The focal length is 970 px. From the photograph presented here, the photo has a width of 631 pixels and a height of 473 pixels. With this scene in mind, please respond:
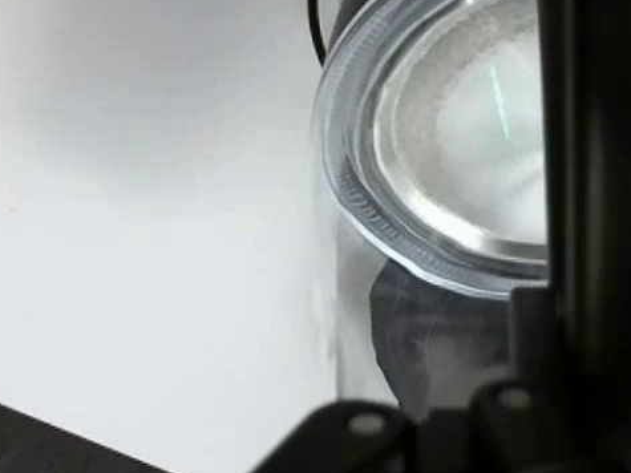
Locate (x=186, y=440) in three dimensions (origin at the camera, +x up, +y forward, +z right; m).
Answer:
(-0.100, 0.498, -0.061)

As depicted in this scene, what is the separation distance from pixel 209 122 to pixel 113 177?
0.048m

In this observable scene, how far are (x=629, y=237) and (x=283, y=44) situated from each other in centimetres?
28.1

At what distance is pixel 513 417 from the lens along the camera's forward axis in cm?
11.9

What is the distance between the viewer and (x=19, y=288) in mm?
460

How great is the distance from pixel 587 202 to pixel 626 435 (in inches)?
1.25

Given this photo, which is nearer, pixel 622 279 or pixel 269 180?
pixel 622 279

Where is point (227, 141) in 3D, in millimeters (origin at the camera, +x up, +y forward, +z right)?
(39, 414, -35)

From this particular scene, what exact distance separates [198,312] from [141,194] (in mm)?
63

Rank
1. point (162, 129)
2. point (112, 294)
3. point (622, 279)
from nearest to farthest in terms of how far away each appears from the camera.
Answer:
point (622, 279) → point (162, 129) → point (112, 294)

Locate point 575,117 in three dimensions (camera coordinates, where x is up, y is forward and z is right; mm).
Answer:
(16, 129, 35)

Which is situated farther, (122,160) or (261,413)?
(261,413)

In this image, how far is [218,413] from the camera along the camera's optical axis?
0.488 metres

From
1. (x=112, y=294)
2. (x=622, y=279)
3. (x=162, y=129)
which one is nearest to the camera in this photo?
(x=622, y=279)

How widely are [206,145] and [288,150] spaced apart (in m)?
0.033

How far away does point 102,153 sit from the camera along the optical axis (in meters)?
0.422

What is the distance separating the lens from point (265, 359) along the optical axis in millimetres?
469

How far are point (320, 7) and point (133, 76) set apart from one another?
8.0 cm

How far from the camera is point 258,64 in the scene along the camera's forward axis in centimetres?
39.6

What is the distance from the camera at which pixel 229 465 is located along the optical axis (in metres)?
0.505

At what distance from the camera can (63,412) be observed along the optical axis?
0.495 meters

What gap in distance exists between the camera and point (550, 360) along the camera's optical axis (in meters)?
0.135
